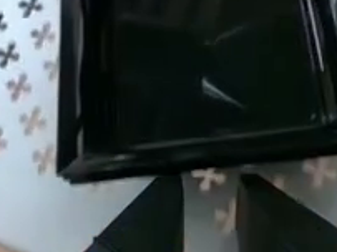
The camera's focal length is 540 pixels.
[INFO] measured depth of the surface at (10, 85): 0.146 m
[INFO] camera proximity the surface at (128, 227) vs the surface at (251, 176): the surface at (128, 227)
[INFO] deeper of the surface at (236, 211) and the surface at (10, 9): the surface at (10, 9)
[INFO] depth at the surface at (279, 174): 0.120 m
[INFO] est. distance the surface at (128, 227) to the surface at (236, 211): 0.036 m
